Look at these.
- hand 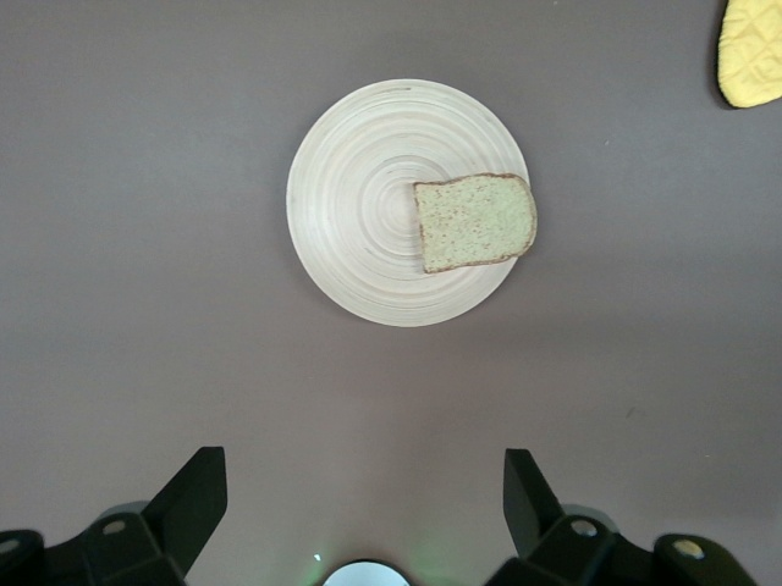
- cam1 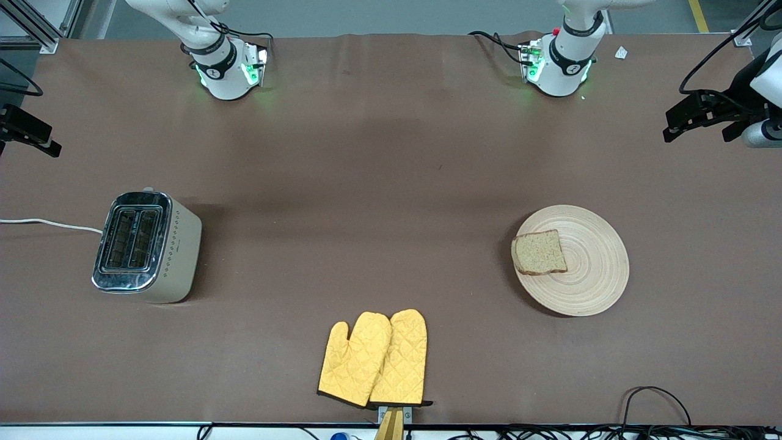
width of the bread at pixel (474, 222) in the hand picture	0.143 metres
